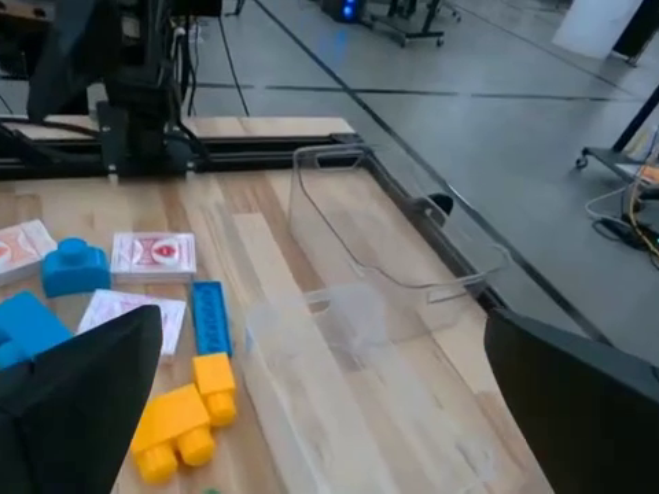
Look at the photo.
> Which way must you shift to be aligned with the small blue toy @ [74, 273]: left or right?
Left.
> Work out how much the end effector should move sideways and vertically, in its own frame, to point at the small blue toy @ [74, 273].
8.7 inches left and 5.0 inches down.
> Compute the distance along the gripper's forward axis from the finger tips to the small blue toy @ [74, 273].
Roughly 12.5 inches.
